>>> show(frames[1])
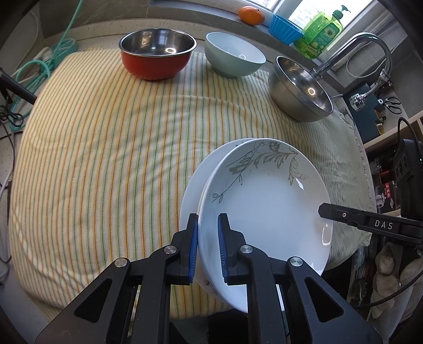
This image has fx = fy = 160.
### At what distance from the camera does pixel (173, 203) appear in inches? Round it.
About 7 in

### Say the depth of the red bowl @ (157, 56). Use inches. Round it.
About 6 in

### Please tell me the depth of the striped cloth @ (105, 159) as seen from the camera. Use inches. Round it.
About 6 in

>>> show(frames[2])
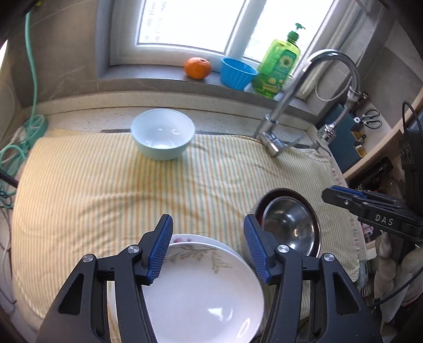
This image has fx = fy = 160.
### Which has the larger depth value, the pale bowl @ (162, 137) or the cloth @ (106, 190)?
The pale bowl

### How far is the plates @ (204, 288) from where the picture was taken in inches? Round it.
About 7 in

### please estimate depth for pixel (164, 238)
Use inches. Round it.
About 4 in

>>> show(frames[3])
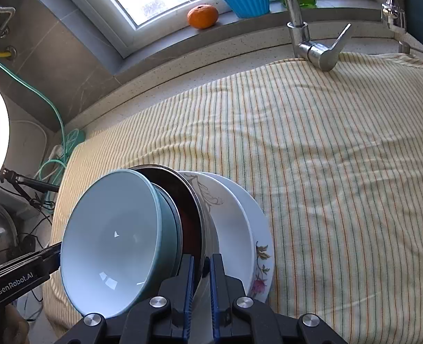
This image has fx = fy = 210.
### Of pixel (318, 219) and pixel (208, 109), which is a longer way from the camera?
Pixel (208, 109)

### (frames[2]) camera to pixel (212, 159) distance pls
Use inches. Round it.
About 13 in

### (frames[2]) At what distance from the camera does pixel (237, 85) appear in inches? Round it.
About 16 in

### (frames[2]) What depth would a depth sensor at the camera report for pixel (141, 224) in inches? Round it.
About 9 in

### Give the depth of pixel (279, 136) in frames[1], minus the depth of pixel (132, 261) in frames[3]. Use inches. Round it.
4 in

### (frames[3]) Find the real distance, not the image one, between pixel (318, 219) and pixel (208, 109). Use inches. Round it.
About 9 in

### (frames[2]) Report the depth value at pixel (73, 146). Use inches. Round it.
About 10 in

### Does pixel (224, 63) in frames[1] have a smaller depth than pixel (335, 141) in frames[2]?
Yes

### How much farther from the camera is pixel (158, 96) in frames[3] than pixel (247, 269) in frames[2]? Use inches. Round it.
13 in

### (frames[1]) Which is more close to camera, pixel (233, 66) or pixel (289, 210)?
Pixel (289, 210)

